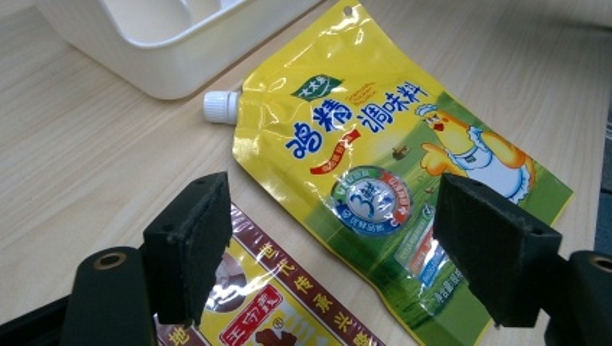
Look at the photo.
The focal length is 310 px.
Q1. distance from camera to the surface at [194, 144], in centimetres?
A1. 20 centimetres

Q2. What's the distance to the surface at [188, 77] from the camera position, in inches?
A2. 8 inches

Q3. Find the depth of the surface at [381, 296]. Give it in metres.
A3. 0.15 metres

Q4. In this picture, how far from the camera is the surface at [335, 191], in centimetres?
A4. 17 centimetres

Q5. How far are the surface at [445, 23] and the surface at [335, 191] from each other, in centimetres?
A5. 23 centimetres

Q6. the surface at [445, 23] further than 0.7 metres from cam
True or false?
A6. False

